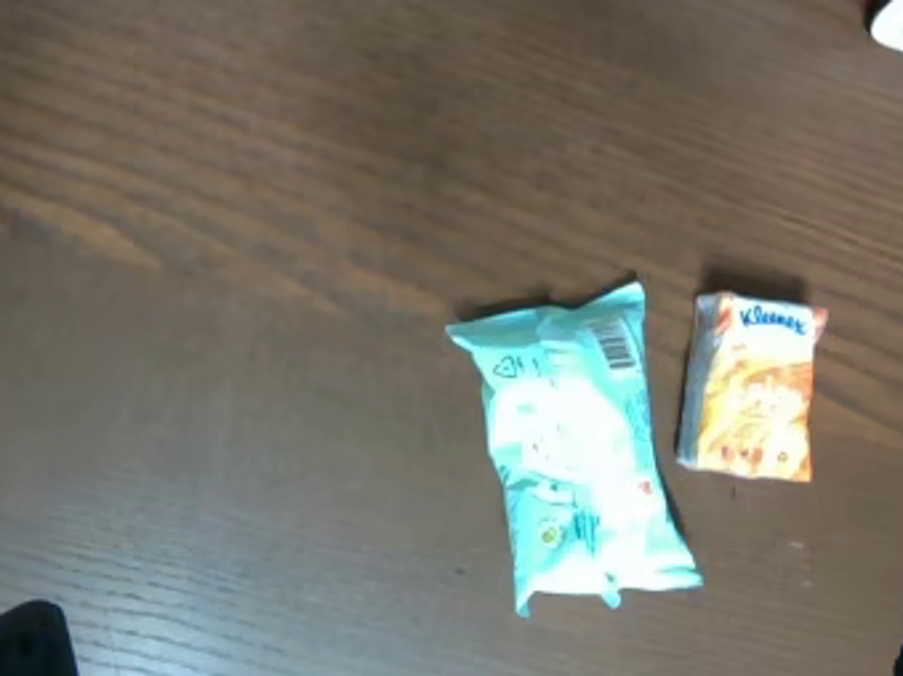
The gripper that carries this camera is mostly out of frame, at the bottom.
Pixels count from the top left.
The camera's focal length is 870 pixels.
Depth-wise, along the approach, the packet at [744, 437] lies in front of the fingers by 23 cm.
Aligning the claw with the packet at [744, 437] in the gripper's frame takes 11 cm to the right and 11 cm down.
